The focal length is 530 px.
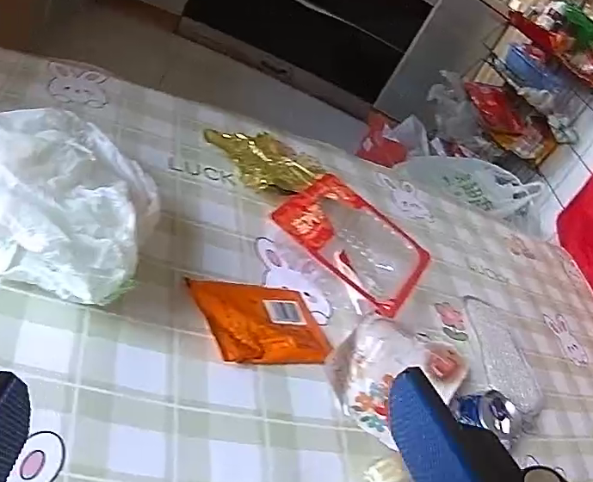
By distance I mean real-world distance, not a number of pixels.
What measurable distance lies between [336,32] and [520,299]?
66.41 inches

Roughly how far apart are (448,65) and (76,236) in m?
2.12

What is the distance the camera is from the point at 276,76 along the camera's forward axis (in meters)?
2.20

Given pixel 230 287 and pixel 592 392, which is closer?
pixel 230 287

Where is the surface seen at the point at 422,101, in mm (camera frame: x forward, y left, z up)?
(2225, -563, 597)

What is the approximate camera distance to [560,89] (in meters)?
1.62

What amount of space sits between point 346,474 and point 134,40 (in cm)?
185.1

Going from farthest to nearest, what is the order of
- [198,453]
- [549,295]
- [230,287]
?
[549,295] > [230,287] > [198,453]

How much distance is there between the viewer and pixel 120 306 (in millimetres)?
366

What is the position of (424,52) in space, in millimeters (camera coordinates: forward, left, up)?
(2094, -561, 778)

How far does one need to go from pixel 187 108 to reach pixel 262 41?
5.441 ft

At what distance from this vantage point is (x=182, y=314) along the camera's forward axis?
1.288 feet

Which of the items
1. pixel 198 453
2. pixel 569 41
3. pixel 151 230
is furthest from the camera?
pixel 569 41

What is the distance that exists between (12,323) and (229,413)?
15.9 centimetres

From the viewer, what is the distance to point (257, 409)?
365 mm

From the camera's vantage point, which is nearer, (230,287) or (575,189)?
(230,287)

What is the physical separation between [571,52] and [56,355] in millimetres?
1781

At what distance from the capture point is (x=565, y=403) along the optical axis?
0.59 metres

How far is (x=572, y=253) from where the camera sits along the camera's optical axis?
1243 millimetres

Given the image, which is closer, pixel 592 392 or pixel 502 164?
pixel 592 392

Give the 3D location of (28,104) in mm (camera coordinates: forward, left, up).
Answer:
(480, 270, 141)

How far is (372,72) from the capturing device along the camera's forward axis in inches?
87.30

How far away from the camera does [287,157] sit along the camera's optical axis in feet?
2.12
